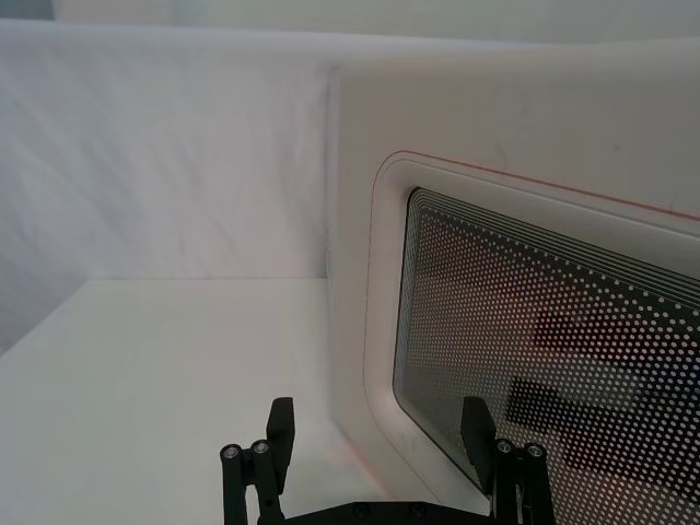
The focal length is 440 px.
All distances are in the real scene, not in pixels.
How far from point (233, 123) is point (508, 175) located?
399mm

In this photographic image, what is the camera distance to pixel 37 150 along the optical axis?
1.546 feet

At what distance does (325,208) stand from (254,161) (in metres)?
0.10

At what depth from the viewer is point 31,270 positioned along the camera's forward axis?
0.52 m

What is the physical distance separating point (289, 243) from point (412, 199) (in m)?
0.36

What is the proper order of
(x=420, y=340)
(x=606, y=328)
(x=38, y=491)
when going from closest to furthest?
(x=606, y=328), (x=420, y=340), (x=38, y=491)

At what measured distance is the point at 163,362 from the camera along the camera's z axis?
0.39 meters

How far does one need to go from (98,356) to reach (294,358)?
0.580 feet

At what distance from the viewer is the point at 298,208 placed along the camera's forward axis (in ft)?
1.76

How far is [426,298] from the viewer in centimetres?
22.3

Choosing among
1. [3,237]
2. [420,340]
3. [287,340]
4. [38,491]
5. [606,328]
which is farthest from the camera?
[3,237]

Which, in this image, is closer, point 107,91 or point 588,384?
point 588,384

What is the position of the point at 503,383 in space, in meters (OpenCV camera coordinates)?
(0.065, 0.053, 0.188)

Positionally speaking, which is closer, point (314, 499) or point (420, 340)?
point (420, 340)

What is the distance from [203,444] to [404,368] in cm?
16.6

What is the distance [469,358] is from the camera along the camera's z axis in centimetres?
20.3

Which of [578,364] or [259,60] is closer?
[578,364]

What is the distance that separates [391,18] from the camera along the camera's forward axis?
55.2 cm

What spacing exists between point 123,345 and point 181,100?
0.26m

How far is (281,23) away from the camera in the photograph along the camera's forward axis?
53.0cm

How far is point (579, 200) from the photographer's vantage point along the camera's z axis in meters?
0.14

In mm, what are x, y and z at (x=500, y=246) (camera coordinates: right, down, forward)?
(60, -7, 177)

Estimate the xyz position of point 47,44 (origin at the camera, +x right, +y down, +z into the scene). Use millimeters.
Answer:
(-309, -220, 433)
